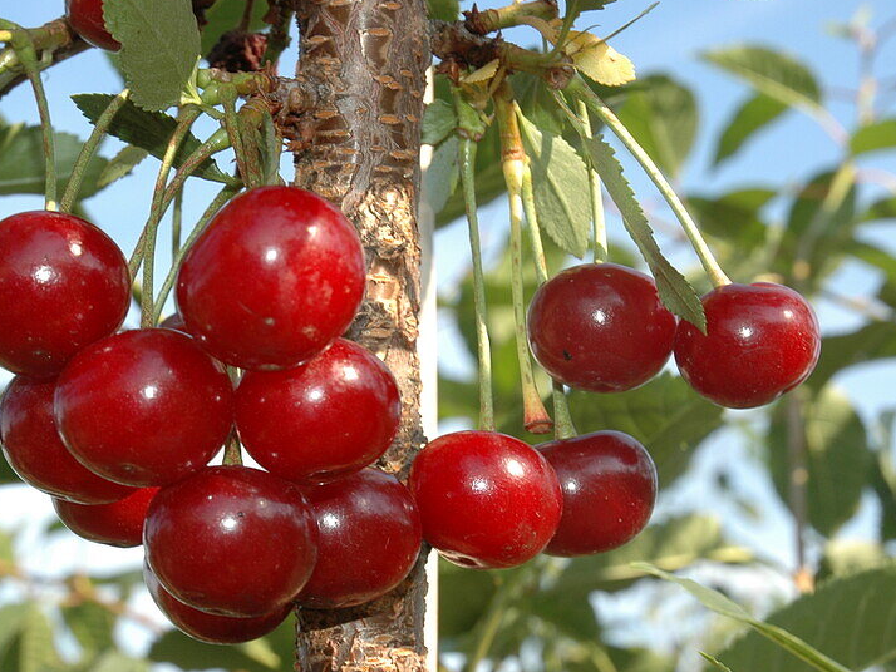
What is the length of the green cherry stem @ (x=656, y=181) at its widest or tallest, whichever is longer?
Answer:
Around 3.1 centimeters
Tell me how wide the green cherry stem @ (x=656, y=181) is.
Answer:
Around 0.2 centimeters
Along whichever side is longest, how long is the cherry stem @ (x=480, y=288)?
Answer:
Around 3.5 centimeters
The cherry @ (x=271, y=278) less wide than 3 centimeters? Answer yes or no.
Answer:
Yes
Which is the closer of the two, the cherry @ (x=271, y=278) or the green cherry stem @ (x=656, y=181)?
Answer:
The cherry
